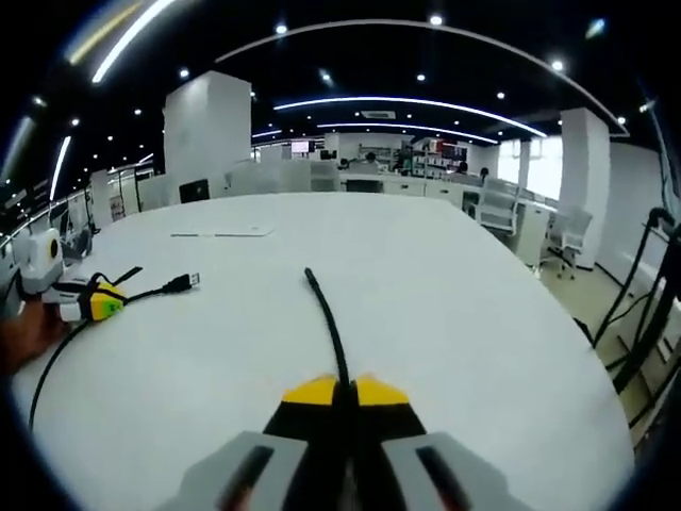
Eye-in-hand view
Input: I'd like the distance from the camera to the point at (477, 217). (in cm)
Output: 191.6
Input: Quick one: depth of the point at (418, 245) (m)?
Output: 0.339
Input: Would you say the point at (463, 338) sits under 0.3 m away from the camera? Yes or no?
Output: Yes.
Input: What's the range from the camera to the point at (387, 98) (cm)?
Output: 374.1
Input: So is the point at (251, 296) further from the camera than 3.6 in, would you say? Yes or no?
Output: Yes.
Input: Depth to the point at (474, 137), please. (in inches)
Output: 195.5
